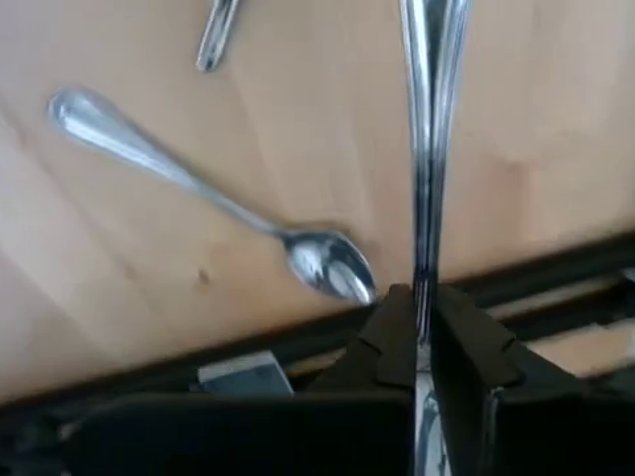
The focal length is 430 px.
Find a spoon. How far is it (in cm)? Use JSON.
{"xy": [330, 266], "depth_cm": 24.6}
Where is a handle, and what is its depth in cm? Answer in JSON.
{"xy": [85, 117], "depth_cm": 18.7}
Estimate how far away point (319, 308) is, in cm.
28.4
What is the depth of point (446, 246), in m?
0.27
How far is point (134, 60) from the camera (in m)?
0.18
